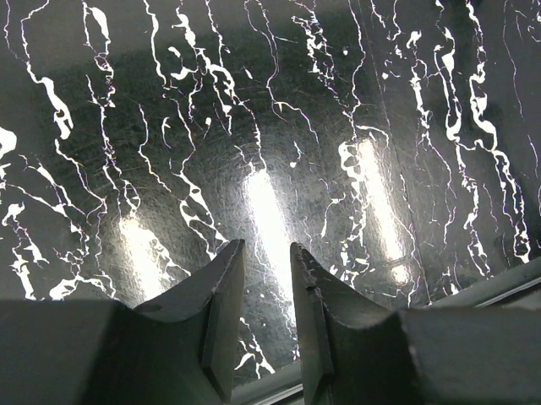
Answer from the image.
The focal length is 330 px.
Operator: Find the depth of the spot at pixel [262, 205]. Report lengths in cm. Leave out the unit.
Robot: 32.1
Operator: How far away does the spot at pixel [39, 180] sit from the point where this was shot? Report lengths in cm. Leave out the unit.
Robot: 27.7
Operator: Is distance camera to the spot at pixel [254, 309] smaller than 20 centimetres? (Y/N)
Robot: N
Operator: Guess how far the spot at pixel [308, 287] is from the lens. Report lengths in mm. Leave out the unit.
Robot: 90
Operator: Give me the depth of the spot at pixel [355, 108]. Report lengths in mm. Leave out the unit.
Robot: 336
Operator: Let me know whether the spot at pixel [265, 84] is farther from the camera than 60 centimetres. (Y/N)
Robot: N
